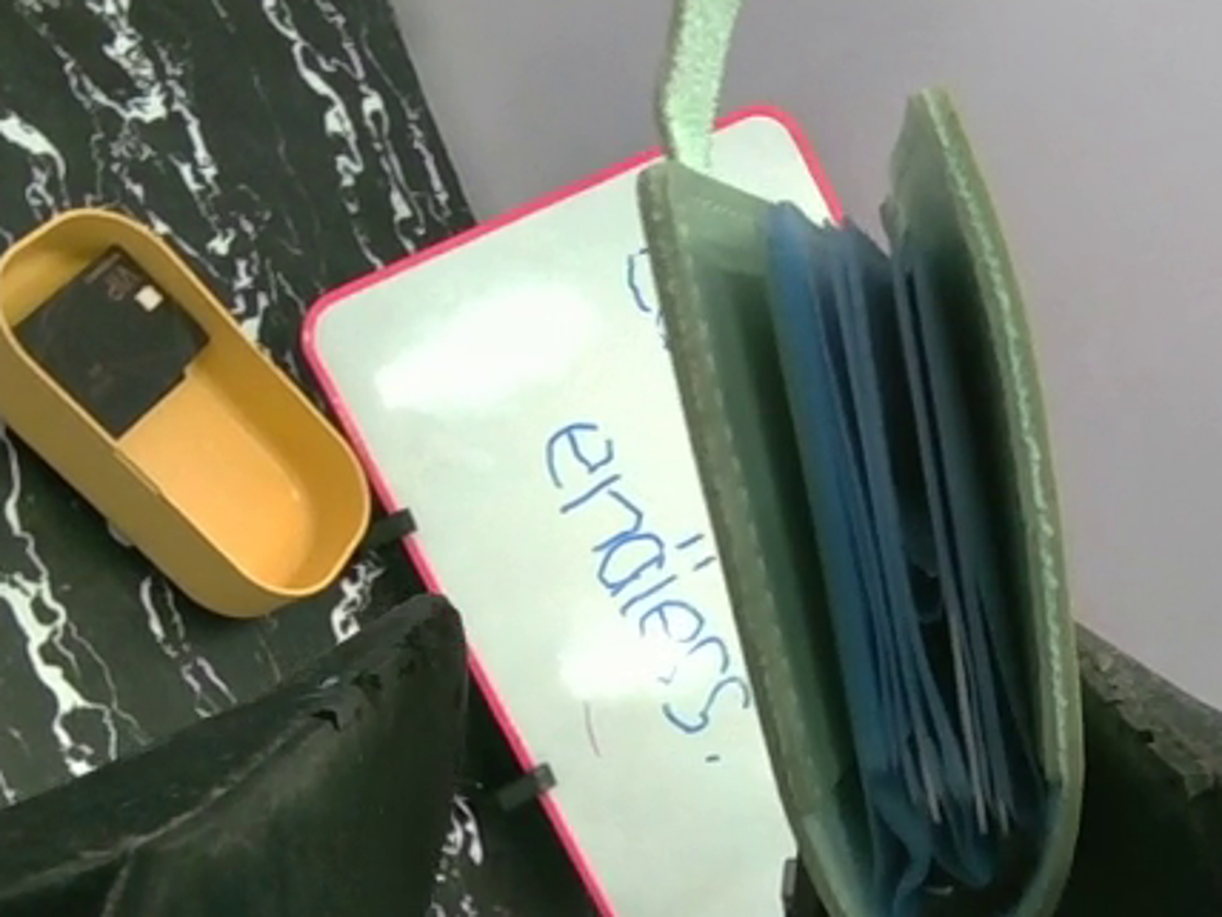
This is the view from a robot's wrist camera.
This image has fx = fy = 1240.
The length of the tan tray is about 0.191 metres.
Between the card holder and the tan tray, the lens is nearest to the card holder.
